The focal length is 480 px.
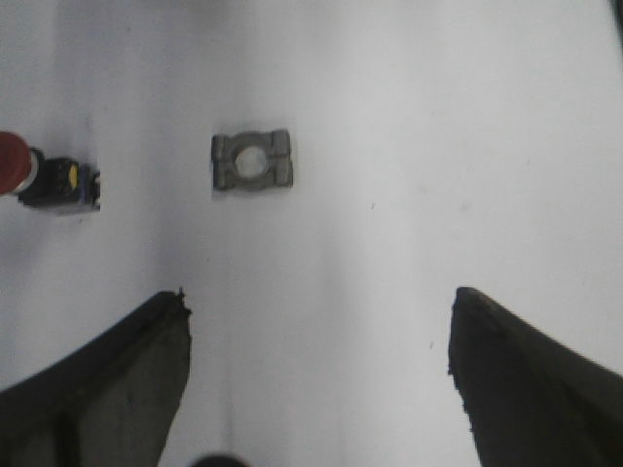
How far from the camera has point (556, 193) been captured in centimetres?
28.7

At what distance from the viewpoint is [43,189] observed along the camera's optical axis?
296 mm

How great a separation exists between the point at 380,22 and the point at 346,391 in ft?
0.797

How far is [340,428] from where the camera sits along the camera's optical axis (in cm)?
28.1

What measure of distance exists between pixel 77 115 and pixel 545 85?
0.323 metres

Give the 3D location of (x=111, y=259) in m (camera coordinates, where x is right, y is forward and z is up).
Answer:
(-0.136, 0.326, -0.032)

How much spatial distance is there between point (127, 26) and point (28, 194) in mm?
150

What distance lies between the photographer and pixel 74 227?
0.335 meters

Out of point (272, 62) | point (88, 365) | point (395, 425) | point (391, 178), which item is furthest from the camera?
point (272, 62)

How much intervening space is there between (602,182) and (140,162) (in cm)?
29.7

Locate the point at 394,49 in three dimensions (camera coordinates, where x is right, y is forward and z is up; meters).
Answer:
(0.056, 0.324, 0.110)

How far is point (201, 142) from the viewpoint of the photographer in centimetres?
33.3

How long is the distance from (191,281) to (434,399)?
0.166 metres

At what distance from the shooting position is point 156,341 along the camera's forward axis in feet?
0.303

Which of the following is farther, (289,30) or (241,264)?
(289,30)

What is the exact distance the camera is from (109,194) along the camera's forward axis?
336 mm

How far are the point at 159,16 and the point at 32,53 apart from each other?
10.4 cm

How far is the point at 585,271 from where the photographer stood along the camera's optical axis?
0.906ft

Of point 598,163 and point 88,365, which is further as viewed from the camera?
point 598,163

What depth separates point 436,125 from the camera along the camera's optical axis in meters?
0.308

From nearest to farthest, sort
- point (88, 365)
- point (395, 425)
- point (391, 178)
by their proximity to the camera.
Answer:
point (88, 365), point (395, 425), point (391, 178)

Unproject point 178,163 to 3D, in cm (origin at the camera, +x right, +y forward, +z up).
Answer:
(-9.3, 33.2, 3.3)

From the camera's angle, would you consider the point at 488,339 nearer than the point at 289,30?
Yes
